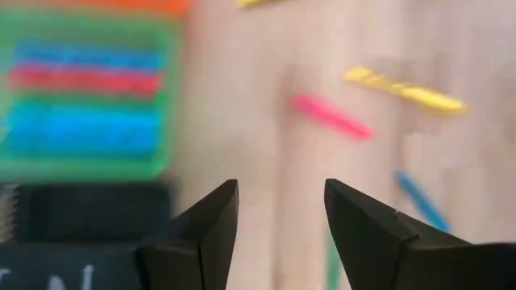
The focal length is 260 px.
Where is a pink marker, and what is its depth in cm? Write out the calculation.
Pixel: (309, 103)
Opposite edges: (295, 96), (369, 136)
Size in the image = sqrt((369 - 295)^2 + (136 - 96)^2) = 84 px
True size: about 8.7 cm
Depth = focal length * true size / size in the image = 260 * 8.7 / 84 = 26.9 cm
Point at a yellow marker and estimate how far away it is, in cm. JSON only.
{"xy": [360, 76], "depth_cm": 26.9}
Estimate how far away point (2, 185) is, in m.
0.213
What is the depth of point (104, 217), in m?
0.231
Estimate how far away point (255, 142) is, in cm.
25.3
